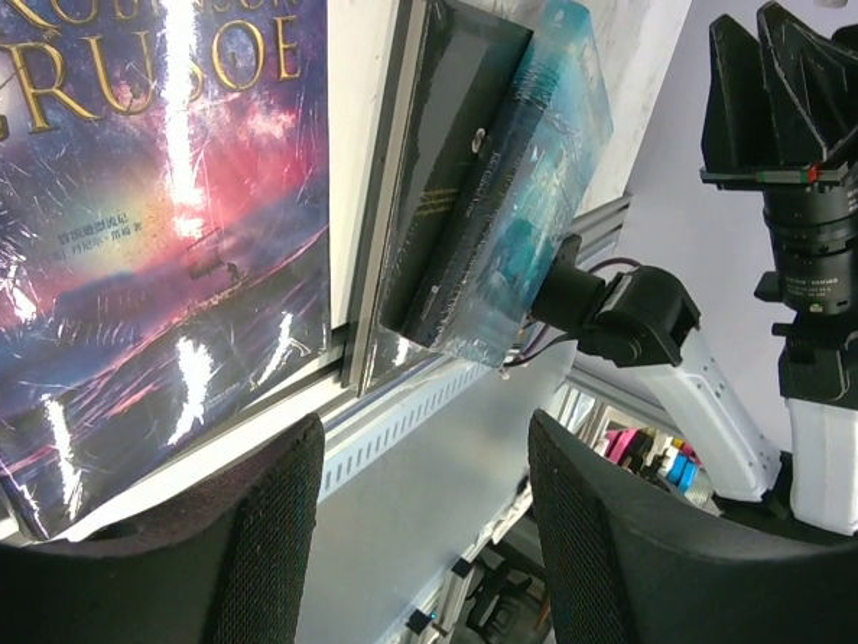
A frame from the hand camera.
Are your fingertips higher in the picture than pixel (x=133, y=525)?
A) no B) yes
B

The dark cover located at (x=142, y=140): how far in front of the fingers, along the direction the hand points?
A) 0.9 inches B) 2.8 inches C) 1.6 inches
B

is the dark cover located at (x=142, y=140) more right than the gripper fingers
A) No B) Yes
A

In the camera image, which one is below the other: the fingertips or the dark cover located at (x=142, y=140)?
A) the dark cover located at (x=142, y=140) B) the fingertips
B

